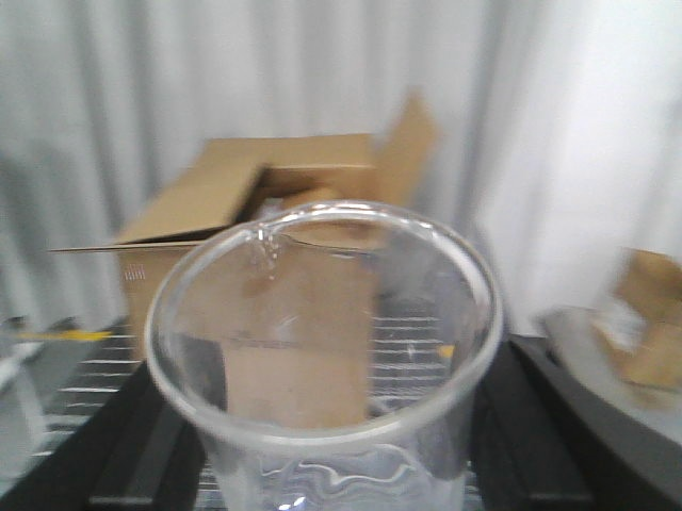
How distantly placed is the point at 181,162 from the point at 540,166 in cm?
98.4

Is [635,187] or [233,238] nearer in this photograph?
[233,238]

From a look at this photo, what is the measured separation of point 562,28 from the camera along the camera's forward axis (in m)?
1.19

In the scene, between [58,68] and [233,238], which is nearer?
[233,238]

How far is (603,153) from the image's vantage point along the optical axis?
1.28 meters

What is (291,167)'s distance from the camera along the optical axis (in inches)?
53.11

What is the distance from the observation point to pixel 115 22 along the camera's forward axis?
4.447ft

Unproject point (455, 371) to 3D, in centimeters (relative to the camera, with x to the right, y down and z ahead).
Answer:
(2.0, 2.3, 9.1)

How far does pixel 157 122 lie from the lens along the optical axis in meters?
1.49

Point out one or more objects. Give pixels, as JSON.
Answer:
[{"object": "beaker", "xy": [321, 352]}]

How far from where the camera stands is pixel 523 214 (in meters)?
1.43

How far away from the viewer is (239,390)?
115mm

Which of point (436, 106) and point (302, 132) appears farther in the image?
point (302, 132)

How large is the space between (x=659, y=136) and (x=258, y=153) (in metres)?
0.97

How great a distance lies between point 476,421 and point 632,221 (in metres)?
1.44

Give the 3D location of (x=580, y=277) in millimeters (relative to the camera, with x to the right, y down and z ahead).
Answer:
(655, 109, 1441)

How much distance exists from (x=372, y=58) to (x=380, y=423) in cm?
140.9

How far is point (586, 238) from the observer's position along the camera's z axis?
1.39 meters
